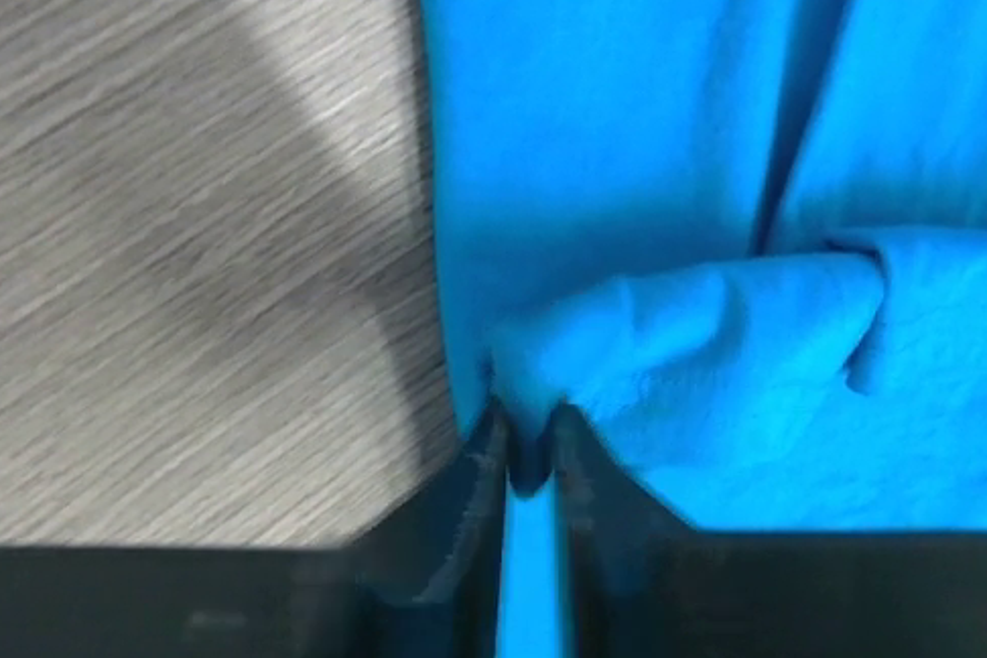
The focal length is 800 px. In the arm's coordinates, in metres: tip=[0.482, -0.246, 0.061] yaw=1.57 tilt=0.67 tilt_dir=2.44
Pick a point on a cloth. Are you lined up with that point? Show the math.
Cloth: pixel (760, 68)
Spot straight below the gripper: (464, 344)
Offset right in the image ≈ 0.076 m
Offset up in the image ≈ 0.056 m
Image right, in the arm's axes = (cos(yaw), sin(yaw)) = (cos(1.57), sin(1.57)) = (0.001, 1.000)
Image up, in the arm's axes = (-sin(yaw), cos(yaw)) = (-1.000, 0.001)
Move = offset right · image right + offset up · image up = 0.076 · (0.001, 1.000) + 0.056 · (-1.000, 0.001) = (-0.056, 0.076) m
New position = tip + move = (0.482, -0.246) + (-0.056, 0.076) = (0.426, -0.170) m
Distance to move = √((-0.056)² + 0.076²) = 0.094 m
Lined up (within 0.02 m)? 0.094 ≥ 0.02, so no
